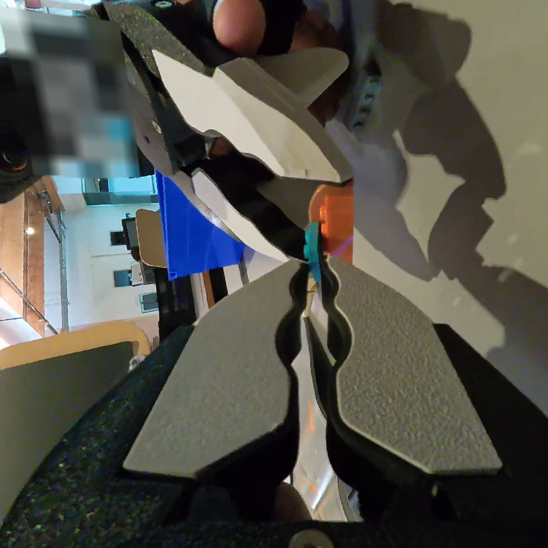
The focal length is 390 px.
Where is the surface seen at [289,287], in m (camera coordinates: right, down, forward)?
(0.005, 0.004, 0.110)

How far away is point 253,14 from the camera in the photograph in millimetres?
138

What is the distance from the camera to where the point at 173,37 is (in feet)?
0.460

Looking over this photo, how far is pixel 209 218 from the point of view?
0.221 meters

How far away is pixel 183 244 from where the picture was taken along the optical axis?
483 mm

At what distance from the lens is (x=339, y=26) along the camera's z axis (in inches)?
9.08

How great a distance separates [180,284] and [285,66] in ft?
8.660

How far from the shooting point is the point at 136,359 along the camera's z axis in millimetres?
571

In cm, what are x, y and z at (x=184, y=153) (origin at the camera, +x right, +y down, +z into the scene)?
(-4.3, -5.9, 20.0)

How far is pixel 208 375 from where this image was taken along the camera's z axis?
82 mm

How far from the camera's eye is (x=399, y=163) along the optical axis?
0.186 metres

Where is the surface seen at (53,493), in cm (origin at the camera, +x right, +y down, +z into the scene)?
(-3.4, 3.5, 6.3)

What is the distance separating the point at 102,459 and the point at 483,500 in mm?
62

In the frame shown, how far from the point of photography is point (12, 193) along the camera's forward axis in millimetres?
192
